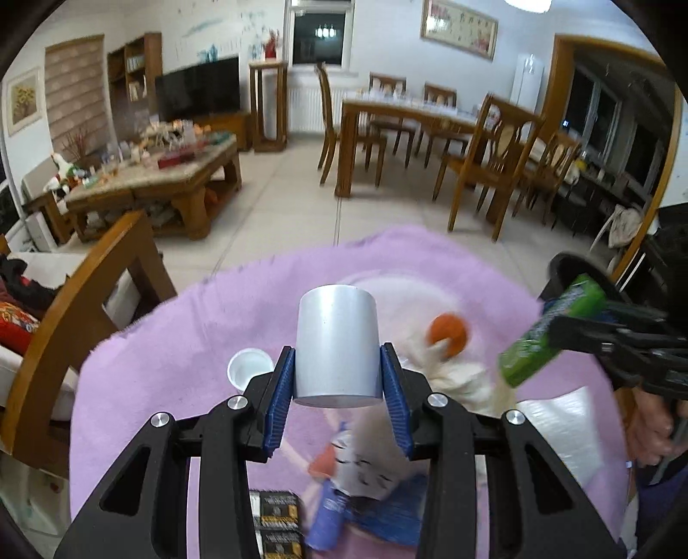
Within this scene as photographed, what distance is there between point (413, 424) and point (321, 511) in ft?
0.421

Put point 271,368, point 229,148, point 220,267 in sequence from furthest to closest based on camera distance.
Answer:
point 229,148 → point 220,267 → point 271,368

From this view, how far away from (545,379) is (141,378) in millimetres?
382

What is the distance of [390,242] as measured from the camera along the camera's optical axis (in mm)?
336

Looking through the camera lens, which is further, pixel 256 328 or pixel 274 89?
pixel 274 89

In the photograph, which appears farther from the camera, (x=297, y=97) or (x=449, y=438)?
(x=297, y=97)

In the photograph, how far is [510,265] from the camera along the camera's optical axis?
4.950 ft

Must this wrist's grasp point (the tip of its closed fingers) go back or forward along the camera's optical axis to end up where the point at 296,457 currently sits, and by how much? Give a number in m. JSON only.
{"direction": "forward", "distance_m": 0.028}

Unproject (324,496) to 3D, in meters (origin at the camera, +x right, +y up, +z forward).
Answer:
(-0.009, -0.133, 0.133)

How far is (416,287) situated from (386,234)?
11.0cm

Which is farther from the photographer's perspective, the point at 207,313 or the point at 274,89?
the point at 274,89

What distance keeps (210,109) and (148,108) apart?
99.8 cm

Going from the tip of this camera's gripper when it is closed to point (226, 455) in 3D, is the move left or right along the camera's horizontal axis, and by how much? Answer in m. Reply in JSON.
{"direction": "left", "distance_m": 0.025}

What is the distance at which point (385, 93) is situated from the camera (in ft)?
4.879

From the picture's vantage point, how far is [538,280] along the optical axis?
143.6cm

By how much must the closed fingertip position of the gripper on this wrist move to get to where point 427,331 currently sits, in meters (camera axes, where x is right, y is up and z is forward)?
(0.079, -0.003, 0.094)

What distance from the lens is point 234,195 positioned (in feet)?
6.083

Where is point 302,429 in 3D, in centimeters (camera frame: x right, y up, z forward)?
(-2.6, -10.2, 17.3)

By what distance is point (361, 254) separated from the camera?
1.004 ft

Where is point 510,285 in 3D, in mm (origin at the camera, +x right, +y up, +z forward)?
(218, 4, 287)

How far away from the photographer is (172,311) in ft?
0.739

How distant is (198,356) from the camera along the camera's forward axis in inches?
7.89

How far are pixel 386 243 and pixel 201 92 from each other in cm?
329.6

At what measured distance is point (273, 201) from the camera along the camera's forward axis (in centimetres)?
181.2

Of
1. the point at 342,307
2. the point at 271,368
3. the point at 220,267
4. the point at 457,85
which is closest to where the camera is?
the point at 342,307

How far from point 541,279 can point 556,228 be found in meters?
1.261

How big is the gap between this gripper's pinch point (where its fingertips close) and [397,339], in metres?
0.112
